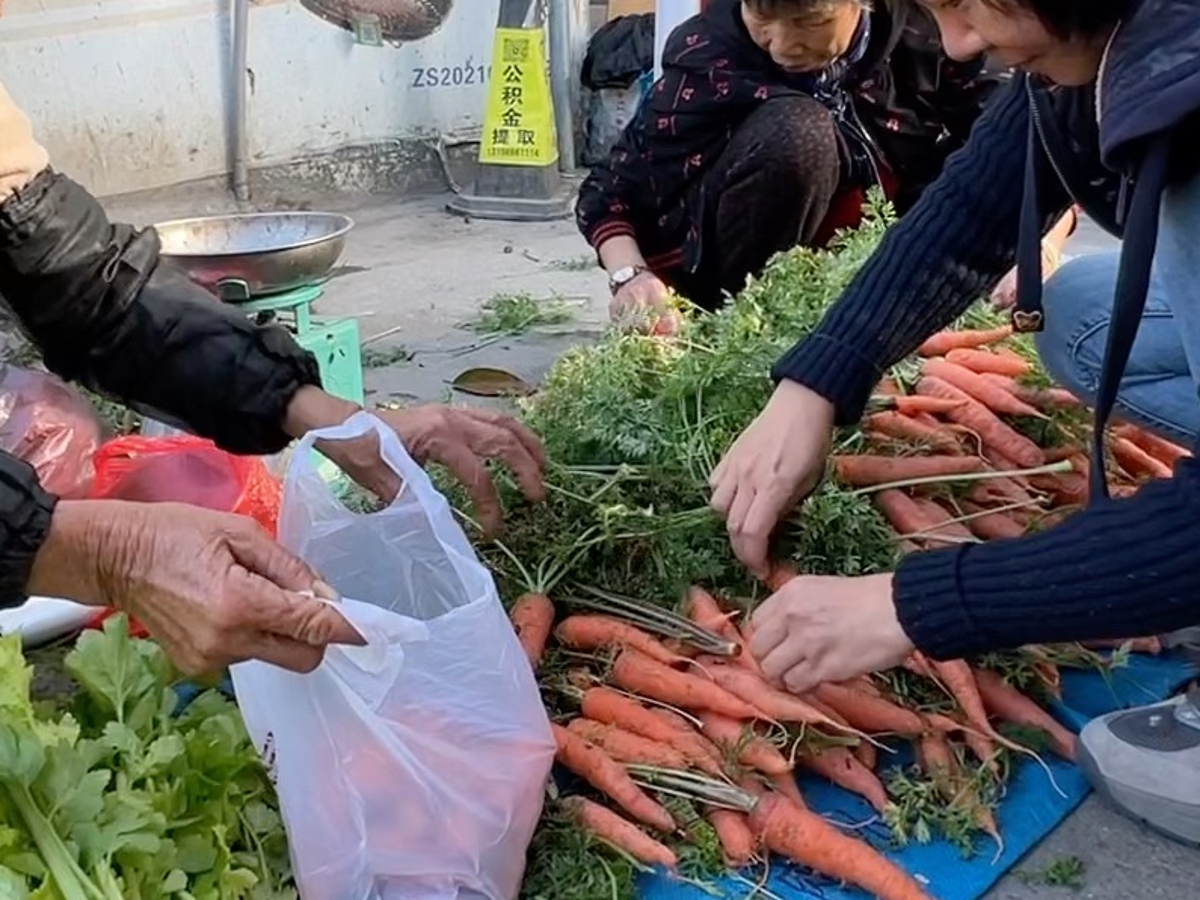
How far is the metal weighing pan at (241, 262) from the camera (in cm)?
301.4
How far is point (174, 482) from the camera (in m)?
2.562
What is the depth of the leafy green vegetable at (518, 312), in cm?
444.9
